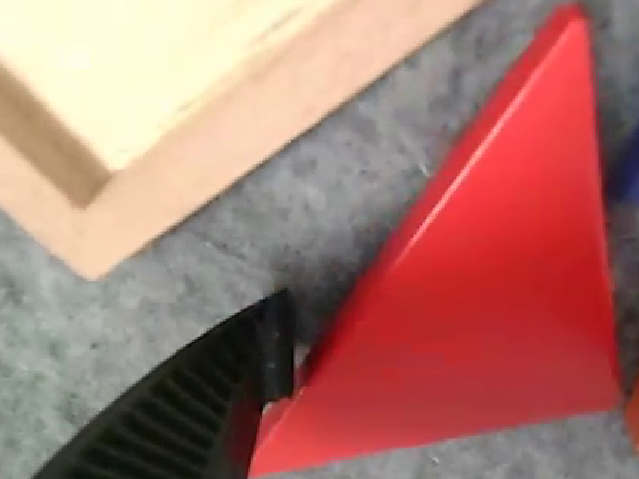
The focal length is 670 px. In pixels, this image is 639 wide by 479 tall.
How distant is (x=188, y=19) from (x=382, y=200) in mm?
40

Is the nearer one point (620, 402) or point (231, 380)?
point (231, 380)

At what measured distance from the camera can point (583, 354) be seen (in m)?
0.11

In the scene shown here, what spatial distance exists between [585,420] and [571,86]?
7.1 centimetres

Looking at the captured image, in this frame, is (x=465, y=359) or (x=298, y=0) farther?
(x=465, y=359)

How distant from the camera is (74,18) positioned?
0.09 m

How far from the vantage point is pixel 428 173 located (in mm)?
102

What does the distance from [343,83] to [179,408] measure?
50 mm

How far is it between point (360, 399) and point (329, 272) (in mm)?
22

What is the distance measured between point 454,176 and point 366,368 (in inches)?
1.42

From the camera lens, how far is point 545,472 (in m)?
0.14

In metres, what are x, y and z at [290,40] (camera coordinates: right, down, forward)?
(-0.004, -0.026, 0.085)

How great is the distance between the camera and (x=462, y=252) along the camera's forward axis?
0.320 feet

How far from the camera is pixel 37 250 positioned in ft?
0.38

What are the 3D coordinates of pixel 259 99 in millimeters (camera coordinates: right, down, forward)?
(-8, -18, 87)

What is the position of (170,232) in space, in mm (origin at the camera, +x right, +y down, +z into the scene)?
(-24, -1, 111)

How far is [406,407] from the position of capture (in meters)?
0.11

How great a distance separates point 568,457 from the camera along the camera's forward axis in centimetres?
13.2

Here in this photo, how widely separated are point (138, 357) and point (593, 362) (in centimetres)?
8.0

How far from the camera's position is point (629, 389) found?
121mm

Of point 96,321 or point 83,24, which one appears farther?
point 96,321
